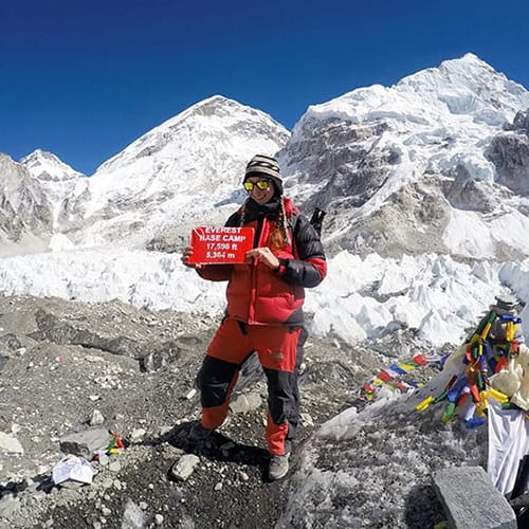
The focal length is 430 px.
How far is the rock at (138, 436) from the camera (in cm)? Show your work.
Edge pixels: (130, 433), (146, 433)
Actual size ≈ 15.4 cm
Size in the image = 146 - 130 = 16 px
Depth = focal length × actual size / size in the image = 430 × 15.4 / 16 = 413.9 cm
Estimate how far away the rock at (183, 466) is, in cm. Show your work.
Edge pixels: (194, 454), (175, 479)
Actual size ≈ 24.1 cm
Size in the image = √((194 - 175)² + (479 - 454)²) = 31 px
Depth = focal length × actual size / size in the image = 430 × 24.1 / 31 = 334.3 cm
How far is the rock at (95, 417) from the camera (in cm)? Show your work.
Edge pixels: (96, 409), (96, 425)
Actual size ≈ 19.6 cm
Size in the image = 425 - 409 = 16 px
Depth = focal length × actual size / size in the image = 430 × 19.6 / 16 = 526.8 cm
